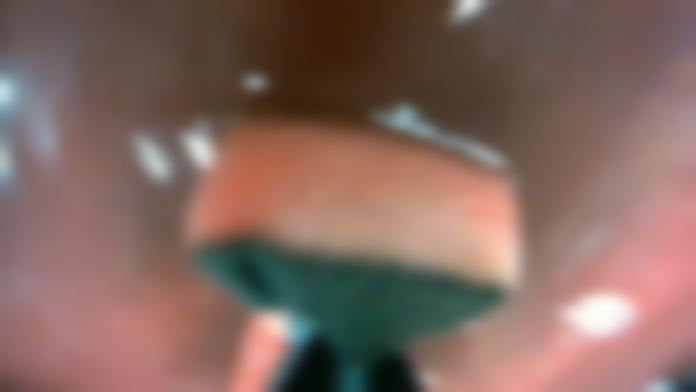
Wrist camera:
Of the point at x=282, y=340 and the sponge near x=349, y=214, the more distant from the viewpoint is the point at x=282, y=340.
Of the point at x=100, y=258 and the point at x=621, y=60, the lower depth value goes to the point at x=621, y=60.
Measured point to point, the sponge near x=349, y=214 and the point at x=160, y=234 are 4.5 centimetres apart.
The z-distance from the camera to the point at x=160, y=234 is 9.6 centimetres.
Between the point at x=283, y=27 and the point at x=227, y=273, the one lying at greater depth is the point at x=227, y=273.
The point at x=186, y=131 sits 8.3 centimetres from the camera.
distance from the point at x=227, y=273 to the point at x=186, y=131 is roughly 3.3 centimetres
